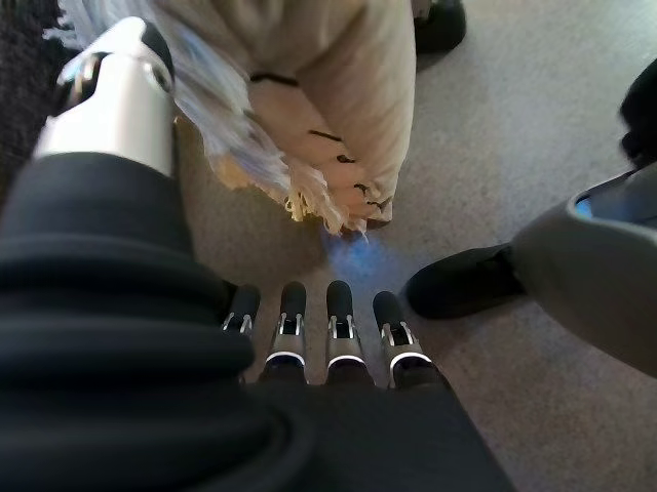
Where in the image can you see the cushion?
(329,103)

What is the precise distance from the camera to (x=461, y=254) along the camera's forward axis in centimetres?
39.2

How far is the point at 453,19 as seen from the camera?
0.449 metres

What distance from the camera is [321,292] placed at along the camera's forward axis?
1.386ft

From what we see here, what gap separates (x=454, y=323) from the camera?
40.5 centimetres
